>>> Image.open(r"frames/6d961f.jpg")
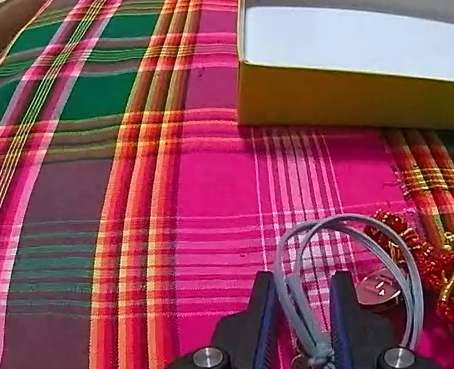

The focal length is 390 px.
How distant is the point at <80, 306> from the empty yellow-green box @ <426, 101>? Around 0.174 metres.
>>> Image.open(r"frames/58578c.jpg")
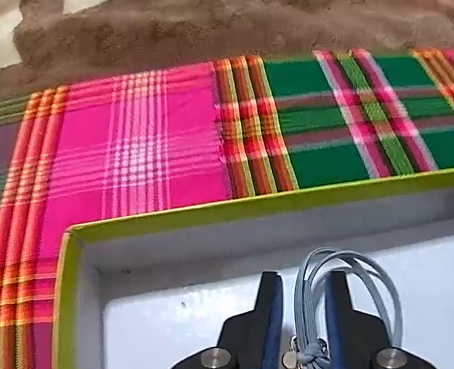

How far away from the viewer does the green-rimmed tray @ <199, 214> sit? The green-rimmed tray @ <199, 214> sits about 0.138 metres away.
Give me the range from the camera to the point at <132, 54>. Estimated at 0.370 metres.
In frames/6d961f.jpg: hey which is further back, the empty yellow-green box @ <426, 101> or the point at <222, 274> Farther: the empty yellow-green box @ <426, 101>
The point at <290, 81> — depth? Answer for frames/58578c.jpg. 0.229 metres, roughly.
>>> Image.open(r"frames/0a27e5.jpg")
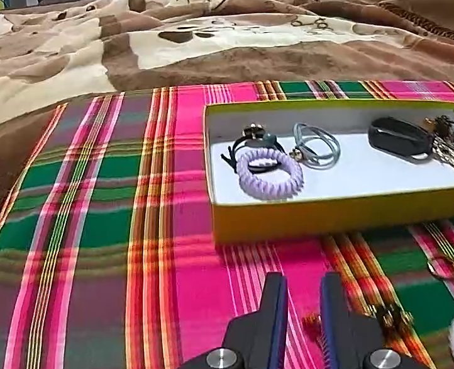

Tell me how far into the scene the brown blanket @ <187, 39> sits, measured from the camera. Looks like 0.811 metres.
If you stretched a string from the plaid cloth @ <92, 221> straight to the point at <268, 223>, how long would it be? About 0.131 metres.
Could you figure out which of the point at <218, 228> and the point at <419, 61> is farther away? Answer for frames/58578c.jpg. The point at <419, 61> is further.
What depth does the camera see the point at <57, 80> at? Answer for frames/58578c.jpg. 0.352 metres, roughly.
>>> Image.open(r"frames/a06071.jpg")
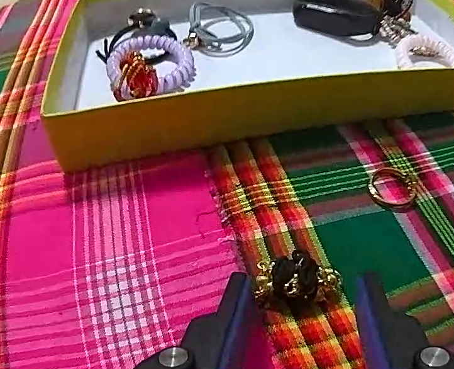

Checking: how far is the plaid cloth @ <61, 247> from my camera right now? Depth: 0.149 metres.
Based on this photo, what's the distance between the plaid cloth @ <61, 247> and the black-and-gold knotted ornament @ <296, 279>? Looks like 0.096 metres.
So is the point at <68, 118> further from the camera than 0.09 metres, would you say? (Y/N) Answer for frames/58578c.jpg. Y
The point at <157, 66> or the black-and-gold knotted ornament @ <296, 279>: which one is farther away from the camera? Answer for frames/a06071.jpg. the point at <157, 66>
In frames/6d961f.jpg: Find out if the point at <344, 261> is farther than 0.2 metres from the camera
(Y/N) N
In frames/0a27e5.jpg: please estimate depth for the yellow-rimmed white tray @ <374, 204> I'd estimate 0.244 metres.
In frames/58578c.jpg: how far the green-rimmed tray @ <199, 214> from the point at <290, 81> I get 0.126 metres.
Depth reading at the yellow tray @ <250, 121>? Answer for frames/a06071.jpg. It's about 0.176 metres away.
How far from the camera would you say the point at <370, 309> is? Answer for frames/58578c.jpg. Looks like 0.137 metres.
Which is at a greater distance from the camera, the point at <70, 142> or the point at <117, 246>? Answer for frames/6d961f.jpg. It's the point at <70, 142>.
